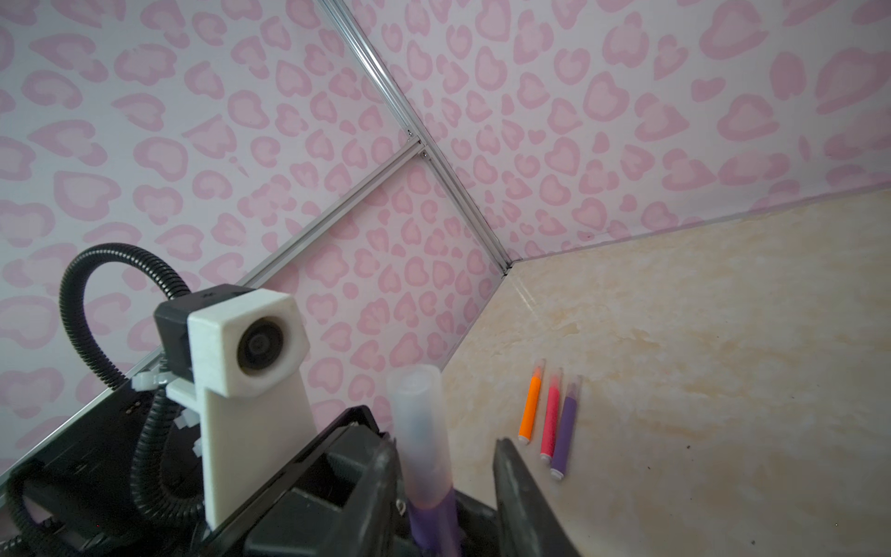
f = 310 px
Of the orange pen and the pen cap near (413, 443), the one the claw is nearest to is the pen cap.
